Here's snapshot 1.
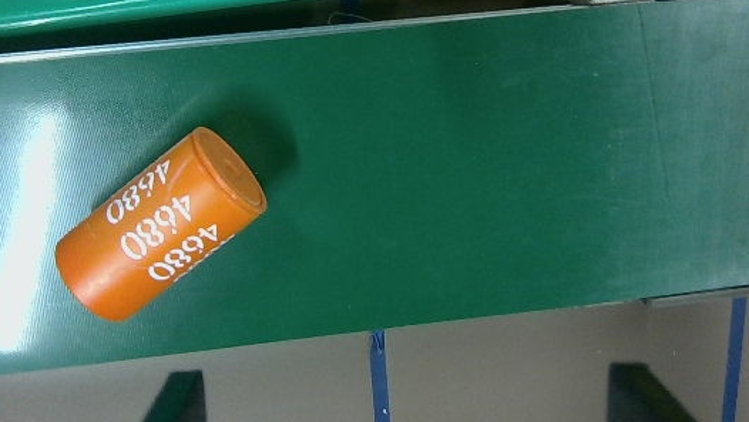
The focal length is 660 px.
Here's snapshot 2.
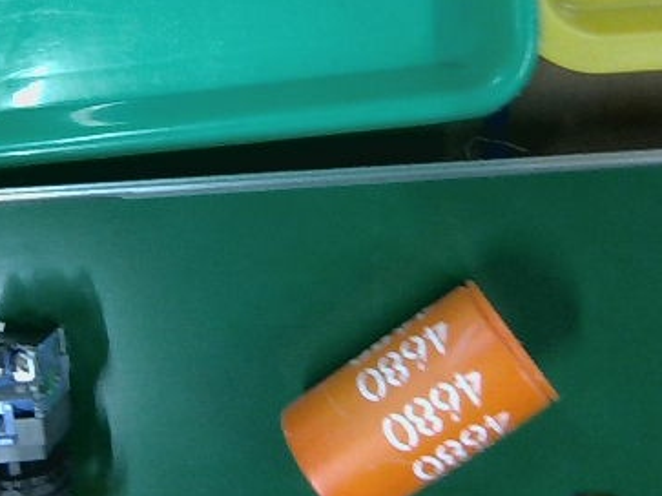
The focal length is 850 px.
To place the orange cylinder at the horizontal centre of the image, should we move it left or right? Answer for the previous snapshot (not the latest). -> right
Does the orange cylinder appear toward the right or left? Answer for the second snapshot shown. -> right
